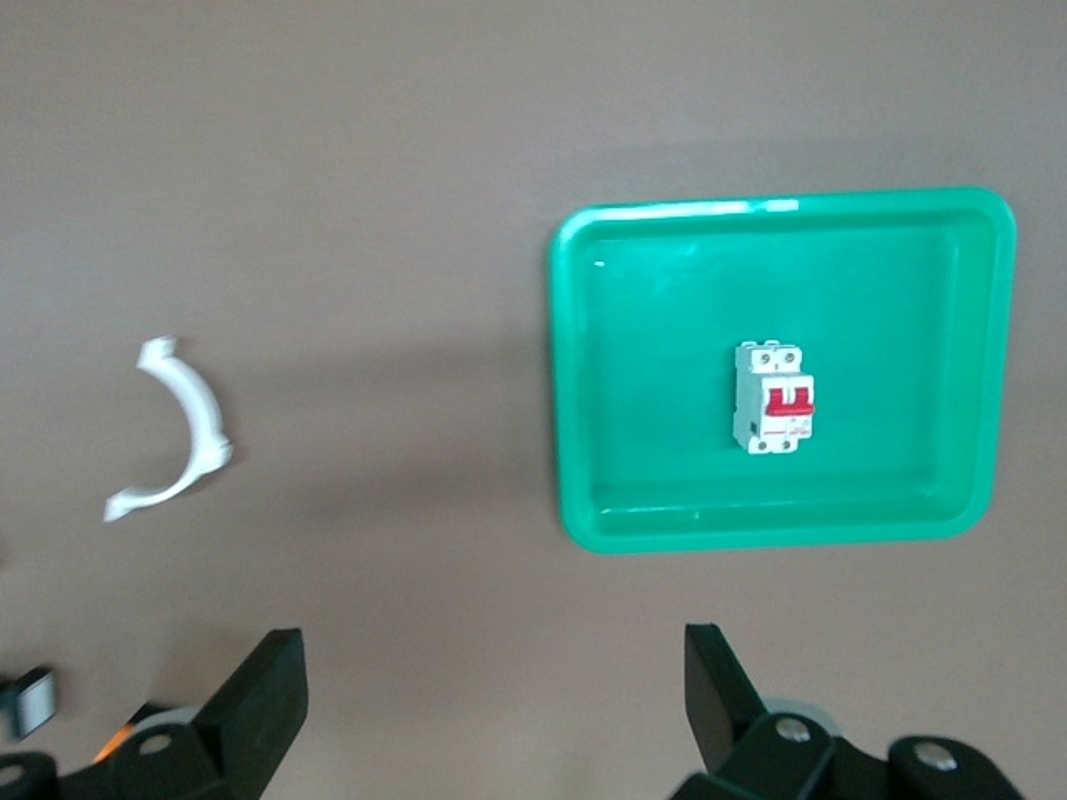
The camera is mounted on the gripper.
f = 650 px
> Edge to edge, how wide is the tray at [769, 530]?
33.3 cm
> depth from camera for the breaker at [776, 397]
44.2 cm
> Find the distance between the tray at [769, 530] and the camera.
50.5 cm
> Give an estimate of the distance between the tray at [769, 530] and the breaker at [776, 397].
12.3 cm
